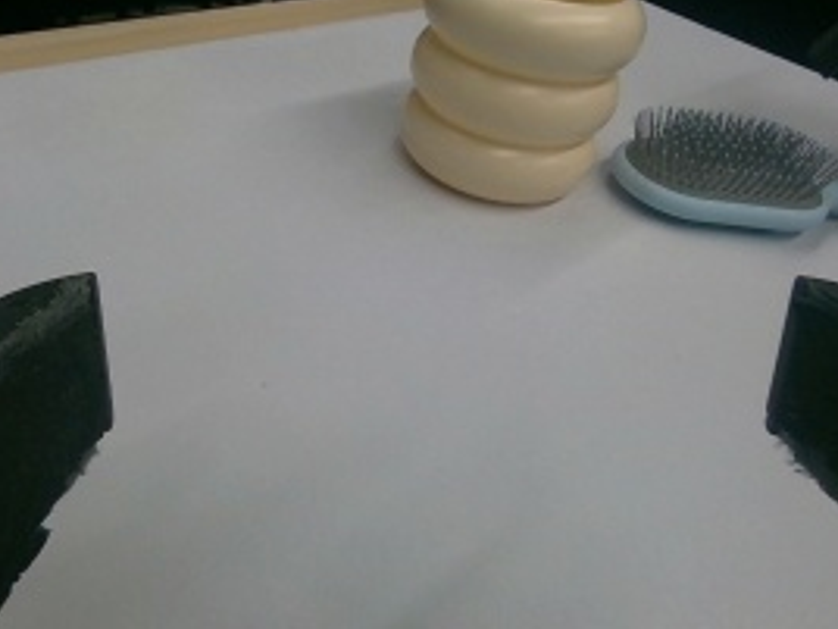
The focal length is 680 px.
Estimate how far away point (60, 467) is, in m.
0.075
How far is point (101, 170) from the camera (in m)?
0.306
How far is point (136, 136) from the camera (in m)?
0.332
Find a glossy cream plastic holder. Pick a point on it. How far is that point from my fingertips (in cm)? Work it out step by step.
Where the fingertips would meet: pixel (436, 298), depth ≈ 11.4 cm
Glossy cream plastic holder: pixel (526, 42), depth ≈ 28.1 cm
Ahead = object depth − fingertip depth = 28.1 − 11.4 = 16.7 cm
Right of the fingertips ≈ 5.2 cm
Down from the fingertips ≈ -9.5 cm
Total distance = √(ahead² + right² + down²) = √(16.7² + 5.2² + (-9.5)²) = 19.9 cm
